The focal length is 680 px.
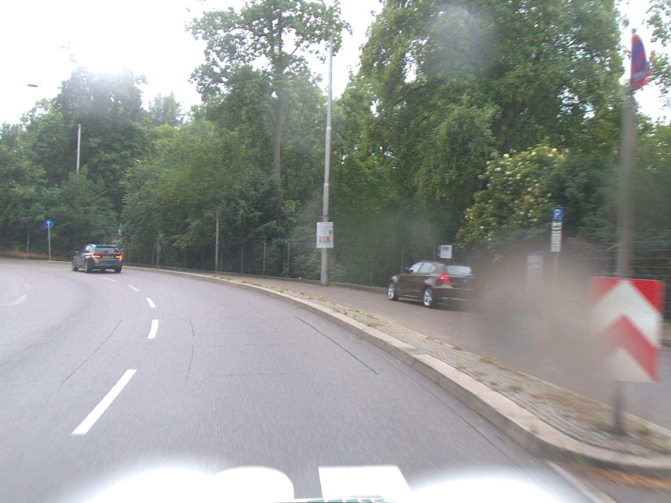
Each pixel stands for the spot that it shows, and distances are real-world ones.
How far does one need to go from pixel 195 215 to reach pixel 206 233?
140cm

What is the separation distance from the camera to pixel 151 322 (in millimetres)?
13871

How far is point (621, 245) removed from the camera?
59.8 feet

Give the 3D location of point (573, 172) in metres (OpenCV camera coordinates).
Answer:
(7.88, -2.51, 22.54)

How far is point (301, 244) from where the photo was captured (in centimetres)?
3886

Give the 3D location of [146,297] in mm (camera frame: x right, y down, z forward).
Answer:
(-5690, 1328, 20269)

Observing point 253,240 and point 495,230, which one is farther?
point 253,240

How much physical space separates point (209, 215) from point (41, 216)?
23437mm

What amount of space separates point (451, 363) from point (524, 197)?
16.2 metres

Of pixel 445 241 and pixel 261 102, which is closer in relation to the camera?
pixel 445 241

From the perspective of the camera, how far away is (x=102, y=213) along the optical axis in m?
63.0

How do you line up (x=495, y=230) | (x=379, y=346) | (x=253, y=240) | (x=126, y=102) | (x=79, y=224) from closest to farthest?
(x=379, y=346)
(x=495, y=230)
(x=253, y=240)
(x=79, y=224)
(x=126, y=102)

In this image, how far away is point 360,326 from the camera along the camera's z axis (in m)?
12.2

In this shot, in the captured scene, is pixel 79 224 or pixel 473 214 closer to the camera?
pixel 473 214

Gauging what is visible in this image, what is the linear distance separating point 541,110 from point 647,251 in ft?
49.6

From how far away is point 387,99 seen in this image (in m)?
30.1

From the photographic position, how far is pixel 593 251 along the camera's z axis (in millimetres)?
19602

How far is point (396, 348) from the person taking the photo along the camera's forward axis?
9875 mm

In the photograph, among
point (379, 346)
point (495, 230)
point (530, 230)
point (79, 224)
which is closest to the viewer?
point (379, 346)

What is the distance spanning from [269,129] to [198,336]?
40.7m

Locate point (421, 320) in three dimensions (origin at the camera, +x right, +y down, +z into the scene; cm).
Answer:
(198, 152, 1564)

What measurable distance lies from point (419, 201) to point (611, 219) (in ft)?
29.9

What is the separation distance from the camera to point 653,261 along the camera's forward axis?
18.1 m
